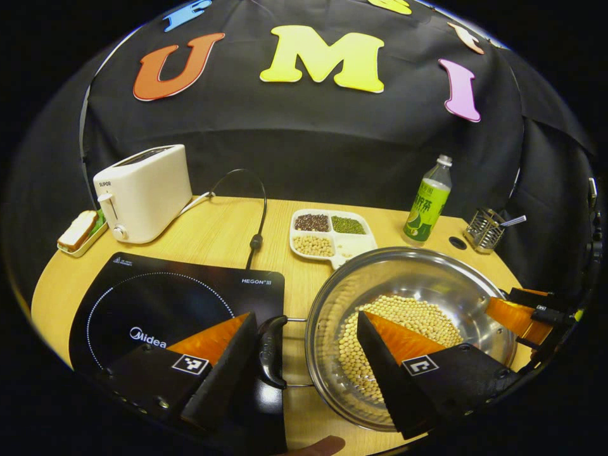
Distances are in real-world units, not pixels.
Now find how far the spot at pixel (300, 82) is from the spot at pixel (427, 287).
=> 565 millimeters
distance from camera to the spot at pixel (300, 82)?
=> 386 millimeters
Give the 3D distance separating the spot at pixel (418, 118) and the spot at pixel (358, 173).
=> 283 millimeters
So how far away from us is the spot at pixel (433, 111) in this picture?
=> 414 millimeters
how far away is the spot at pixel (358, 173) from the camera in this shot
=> 551 millimeters
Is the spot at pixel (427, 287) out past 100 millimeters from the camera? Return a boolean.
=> True
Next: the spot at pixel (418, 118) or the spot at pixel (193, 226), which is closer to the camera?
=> The spot at pixel (193, 226)
